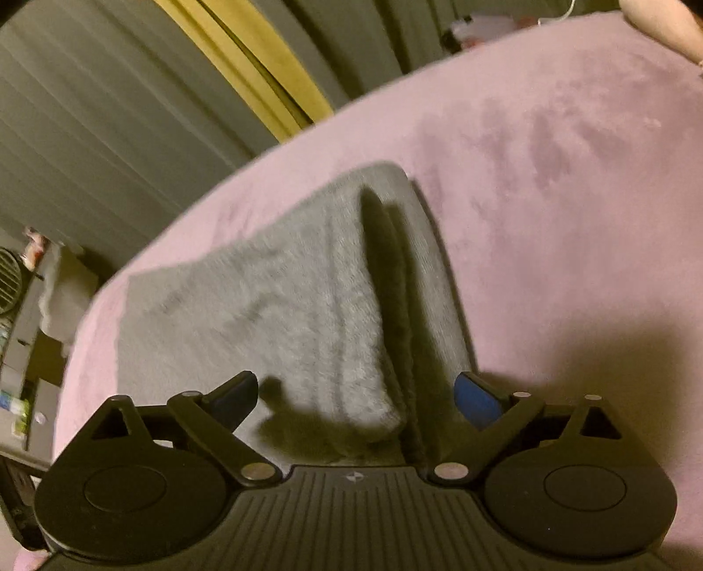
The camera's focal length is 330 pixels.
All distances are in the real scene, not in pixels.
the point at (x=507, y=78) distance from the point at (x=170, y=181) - 1241 mm
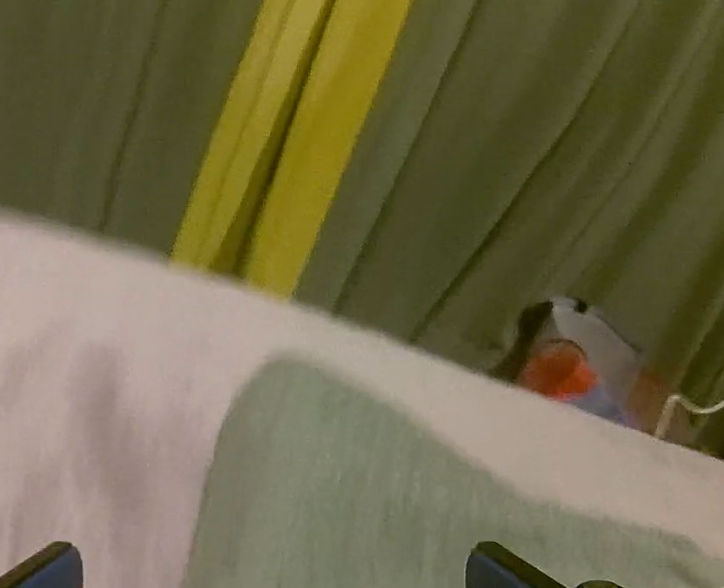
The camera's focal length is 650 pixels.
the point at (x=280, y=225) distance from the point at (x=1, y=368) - 799 mm
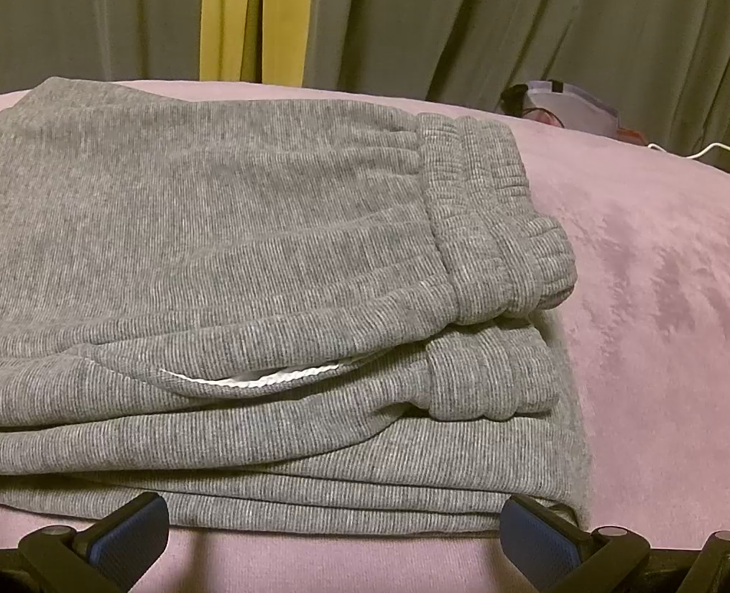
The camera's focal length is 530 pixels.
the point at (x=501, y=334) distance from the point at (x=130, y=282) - 144 mm
